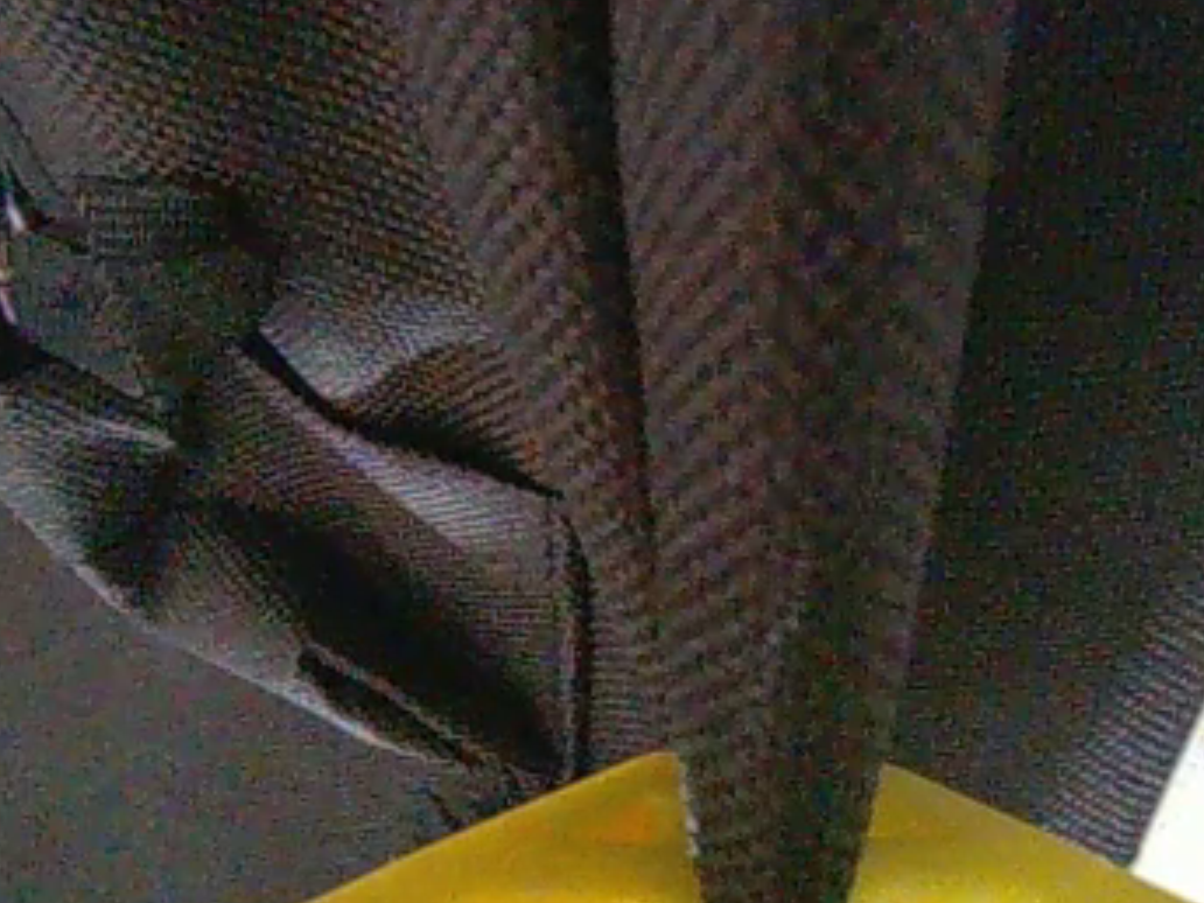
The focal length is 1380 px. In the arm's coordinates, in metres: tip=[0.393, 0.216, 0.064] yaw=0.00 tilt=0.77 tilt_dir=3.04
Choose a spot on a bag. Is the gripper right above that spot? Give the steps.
Bag: pixel (442, 362)
Where the gripper would land: (1067, 594)
Gap right in the picture ≈ -0.054 m
Gap up in the picture ≈ 0.013 m
Picture right, in the arm's axes = (cos(yaw), sin(yaw)) = (cos(0.00), sin(0.00)) = (1.000, 0.000)
Picture up, in the arm's axes = (-sin(yaw), cos(yaw)) = (0.000, 1.000)
Move = gap right * picture right + gap up * picture up = -0.054 * (1.000, 0.000) + 0.013 * (0.000, 1.000) = (-0.054, 0.013) m
Goal = tip + move = (0.393, 0.216) + (-0.054, 0.013) = (0.339, 0.229) m
Length of the move = sqrt((-0.054)^2 + 0.013^2) = 0.056 m
Lined up (within 0.02 m)? 0.056 >= 0.02, so no
